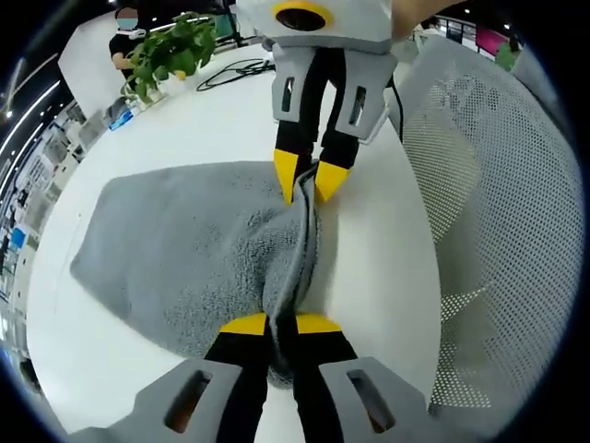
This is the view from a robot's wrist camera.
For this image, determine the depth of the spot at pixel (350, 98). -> The scene depth at the spot at pixel (350, 98) is 0.098 m.
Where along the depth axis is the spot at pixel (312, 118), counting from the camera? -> Looking through the camera, the spot at pixel (312, 118) is about 0.128 m away.
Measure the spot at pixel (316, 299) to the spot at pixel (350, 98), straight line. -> The vector from the spot at pixel (316, 299) to the spot at pixel (350, 98) has a length of 0.134 m.
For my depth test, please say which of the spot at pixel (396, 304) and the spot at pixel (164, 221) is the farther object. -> Looking at the spot at pixel (396, 304) and the spot at pixel (164, 221), the one further back is the spot at pixel (164, 221).
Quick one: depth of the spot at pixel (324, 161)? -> The distance from the camera to the spot at pixel (324, 161) is 0.126 m.
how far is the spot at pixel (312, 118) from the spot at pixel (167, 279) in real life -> The vector from the spot at pixel (167, 279) to the spot at pixel (312, 118) has a length of 0.167 m.
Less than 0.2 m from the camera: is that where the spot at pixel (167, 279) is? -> Yep
